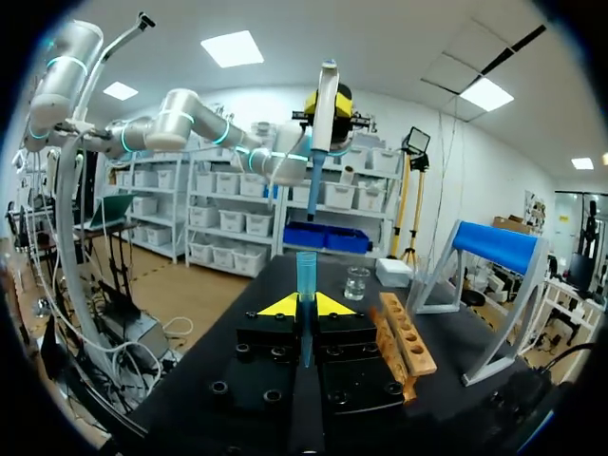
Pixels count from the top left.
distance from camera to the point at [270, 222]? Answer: about 2140mm
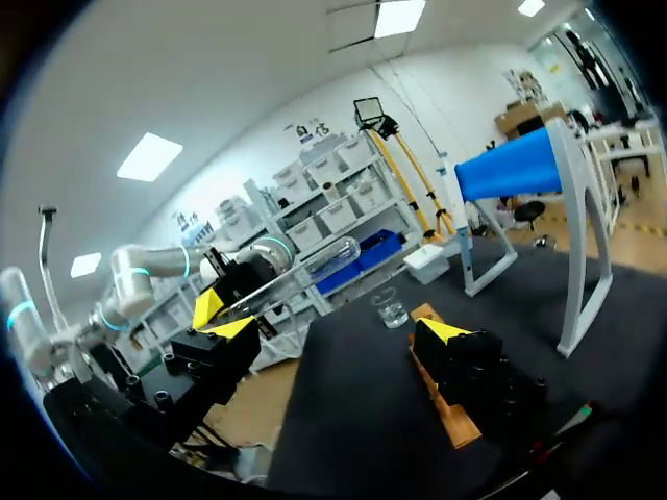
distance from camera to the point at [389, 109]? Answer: about 2277mm
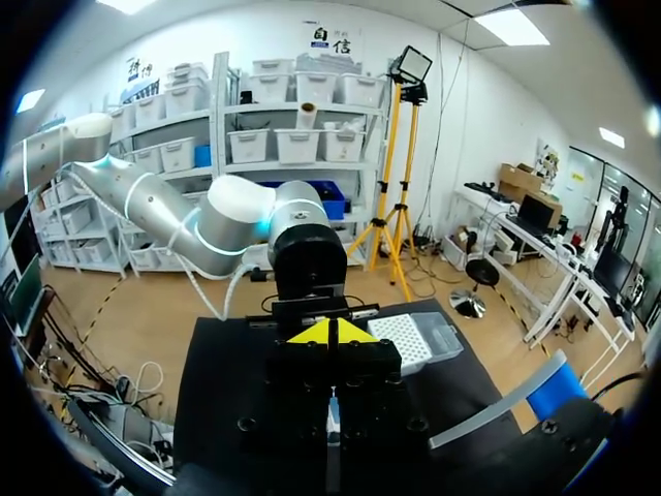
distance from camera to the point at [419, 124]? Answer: about 1877mm
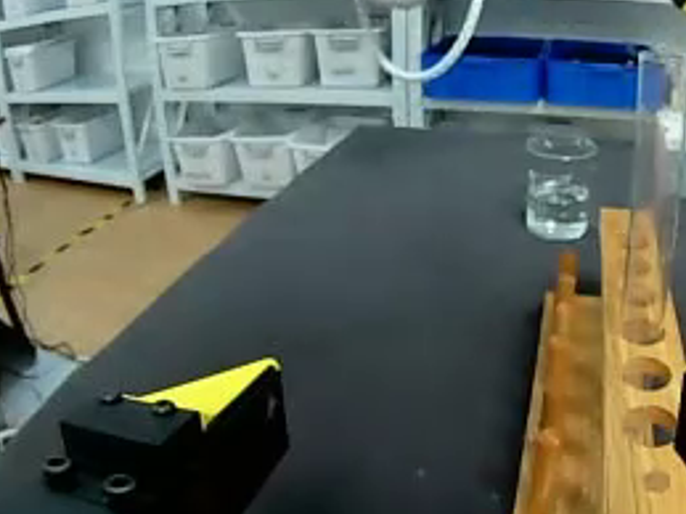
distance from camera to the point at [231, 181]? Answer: about 2423mm
